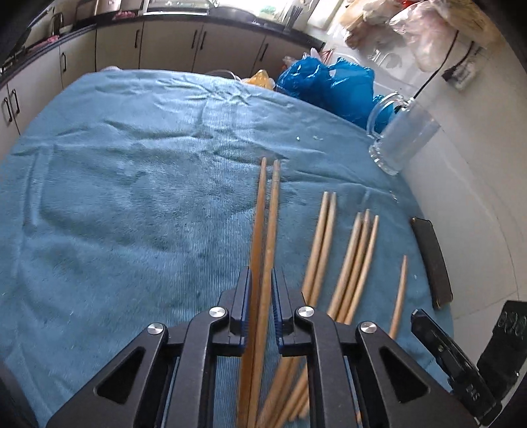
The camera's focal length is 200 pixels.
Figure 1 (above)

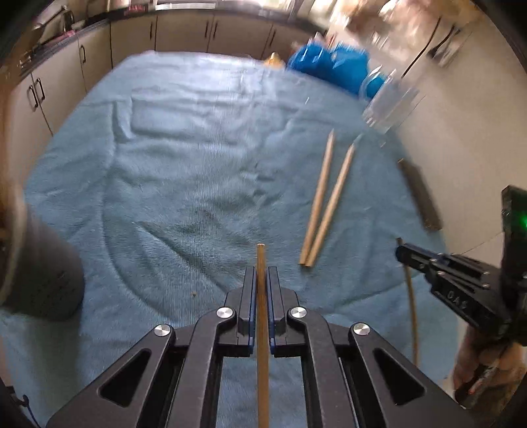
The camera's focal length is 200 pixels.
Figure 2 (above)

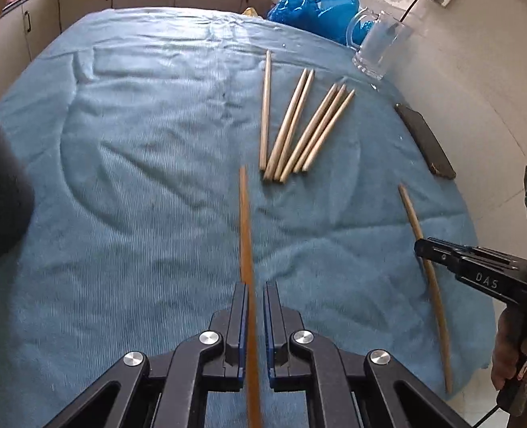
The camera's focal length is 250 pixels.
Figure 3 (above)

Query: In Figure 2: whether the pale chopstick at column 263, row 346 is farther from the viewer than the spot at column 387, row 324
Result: No.
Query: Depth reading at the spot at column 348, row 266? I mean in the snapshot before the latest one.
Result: 20.0 cm.
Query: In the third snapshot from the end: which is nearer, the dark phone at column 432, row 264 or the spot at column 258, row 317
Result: The spot at column 258, row 317.
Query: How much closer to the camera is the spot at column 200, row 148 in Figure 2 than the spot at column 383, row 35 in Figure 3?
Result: 14.9 cm.
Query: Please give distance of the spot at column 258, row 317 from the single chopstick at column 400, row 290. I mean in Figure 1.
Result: 17.7 cm.
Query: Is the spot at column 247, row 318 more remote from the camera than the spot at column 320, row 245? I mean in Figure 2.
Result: No.
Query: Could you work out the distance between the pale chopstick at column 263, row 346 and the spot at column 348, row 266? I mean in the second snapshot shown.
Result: 13.4 cm.
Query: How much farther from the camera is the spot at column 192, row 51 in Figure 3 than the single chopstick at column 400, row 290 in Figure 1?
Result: 8.6 cm.
